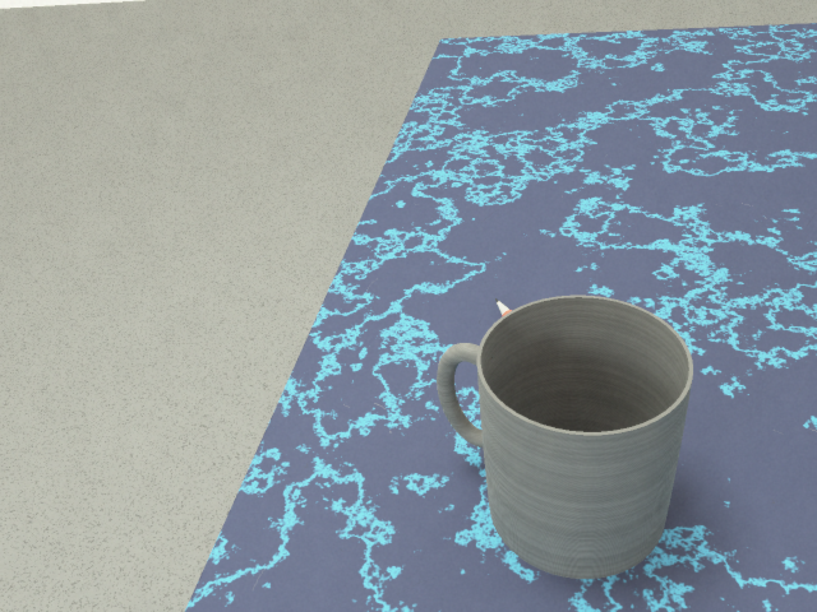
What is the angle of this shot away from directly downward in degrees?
About 53 degrees
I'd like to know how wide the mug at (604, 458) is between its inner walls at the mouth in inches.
About 4 inches
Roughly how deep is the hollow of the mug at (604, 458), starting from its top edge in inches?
About 4 inches
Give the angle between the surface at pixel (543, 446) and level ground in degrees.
About 90 degrees
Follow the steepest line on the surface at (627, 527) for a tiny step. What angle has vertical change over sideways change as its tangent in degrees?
About 89 degrees
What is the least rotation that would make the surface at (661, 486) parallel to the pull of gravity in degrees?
About 1 degree
